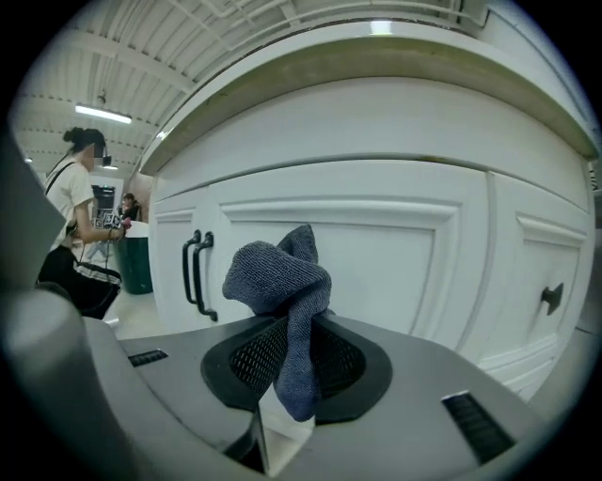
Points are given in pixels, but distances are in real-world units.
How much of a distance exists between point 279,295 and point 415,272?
101 millimetres

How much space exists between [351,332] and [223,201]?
185 millimetres

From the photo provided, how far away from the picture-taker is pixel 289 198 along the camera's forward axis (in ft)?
0.413

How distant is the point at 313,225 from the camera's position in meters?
0.120

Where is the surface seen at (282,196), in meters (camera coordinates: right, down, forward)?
(-0.016, -0.040, 0.128)

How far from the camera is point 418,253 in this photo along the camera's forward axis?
0.088 meters

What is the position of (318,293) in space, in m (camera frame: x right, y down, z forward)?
(0.013, 0.038, 0.096)

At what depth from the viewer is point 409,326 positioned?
0.295 feet

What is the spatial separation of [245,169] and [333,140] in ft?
0.325

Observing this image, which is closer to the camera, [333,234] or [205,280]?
[333,234]

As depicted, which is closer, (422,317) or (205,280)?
(422,317)

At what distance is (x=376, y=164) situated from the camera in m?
0.095

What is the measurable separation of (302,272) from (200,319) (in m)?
0.257

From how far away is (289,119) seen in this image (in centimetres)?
12.2

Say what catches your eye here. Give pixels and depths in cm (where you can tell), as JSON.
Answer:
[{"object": "green bin", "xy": [138, 264]}, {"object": "door panel", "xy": [394, 264], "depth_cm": 9.6}, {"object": "cloth", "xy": [280, 278], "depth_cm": 8.6}, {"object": "person", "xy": [76, 220]}]

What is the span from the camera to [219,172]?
166 millimetres

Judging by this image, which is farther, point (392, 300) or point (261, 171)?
point (261, 171)

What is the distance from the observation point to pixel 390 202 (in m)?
0.093
